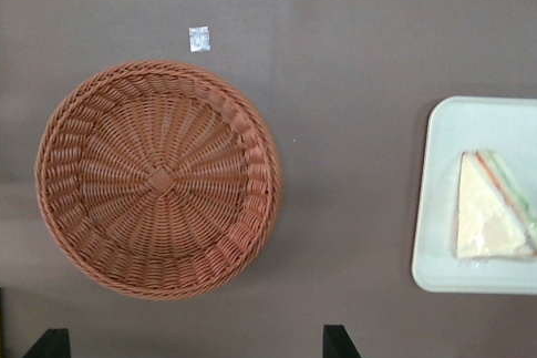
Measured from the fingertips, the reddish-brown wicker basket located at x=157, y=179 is 405 mm away.
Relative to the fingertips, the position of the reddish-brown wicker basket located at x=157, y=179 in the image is higher.
